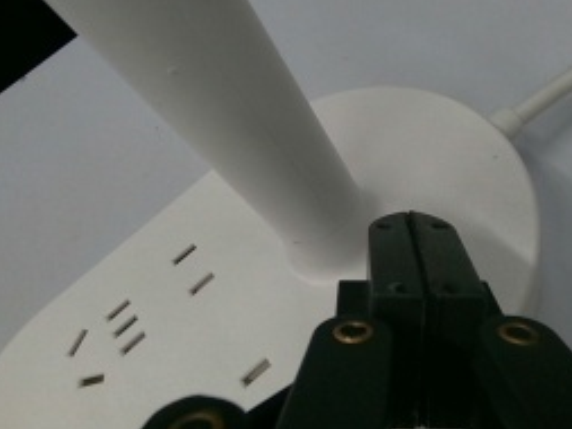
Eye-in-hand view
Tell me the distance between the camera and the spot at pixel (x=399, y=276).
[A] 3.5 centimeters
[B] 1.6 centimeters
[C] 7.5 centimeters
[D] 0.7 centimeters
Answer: [C] 7.5 centimeters
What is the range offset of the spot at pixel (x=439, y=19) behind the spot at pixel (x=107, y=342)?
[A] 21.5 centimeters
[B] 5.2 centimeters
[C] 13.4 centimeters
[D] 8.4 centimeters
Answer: [B] 5.2 centimeters
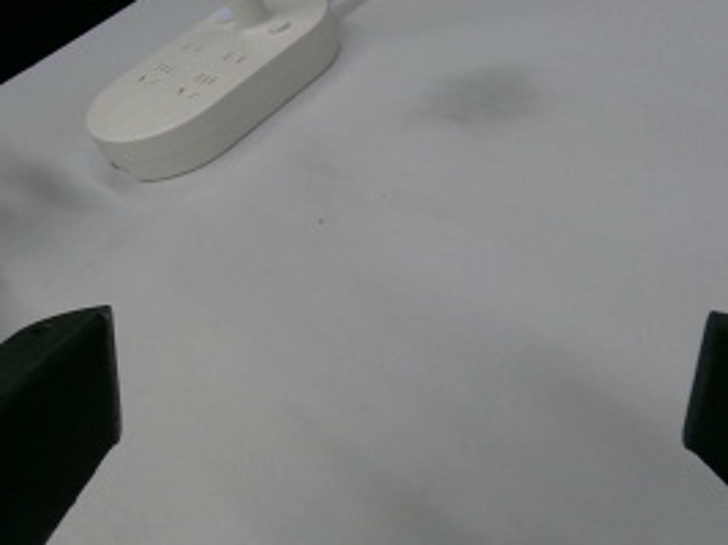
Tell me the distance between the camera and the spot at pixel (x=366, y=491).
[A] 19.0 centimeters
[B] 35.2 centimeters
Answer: [A] 19.0 centimeters
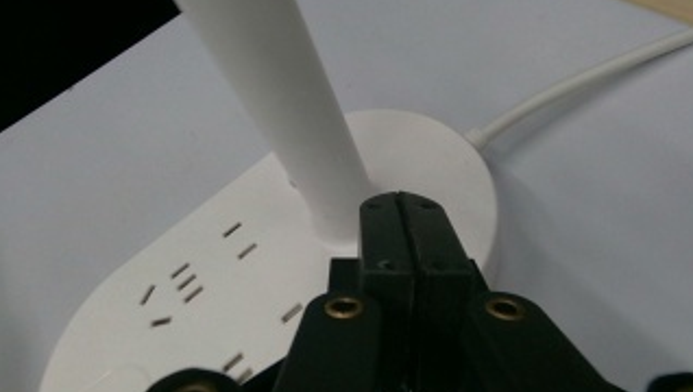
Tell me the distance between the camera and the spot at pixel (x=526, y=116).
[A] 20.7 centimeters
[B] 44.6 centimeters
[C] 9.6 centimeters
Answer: [A] 20.7 centimeters
